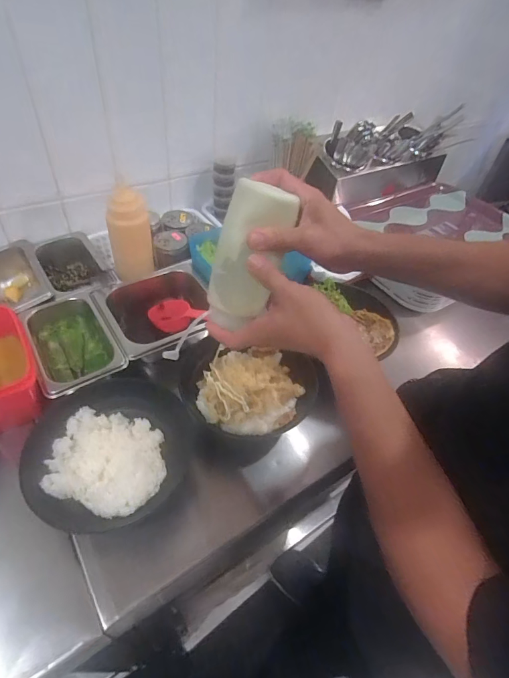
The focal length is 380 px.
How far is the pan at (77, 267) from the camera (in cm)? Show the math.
Opposite edges: (35, 247), (110, 279)
True size: about 14.6 cm
Size in pixels = sqrt((110 - 35)^2 + (279 - 247)^2) = 82 px
Depth = focal length * true size / size in pixels = 380 * 14.6 / 82 = 67.7 cm
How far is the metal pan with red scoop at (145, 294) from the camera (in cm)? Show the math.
Opposite edges: (105, 322), (206, 292)
True size: about 17.5 cm
Size in pixels = sqrt((206 - 105)^2 + (322 - 292)^2) = 105 px
Depth = focal length * true size / size in pixels = 380 * 17.5 / 105 = 63.3 cm
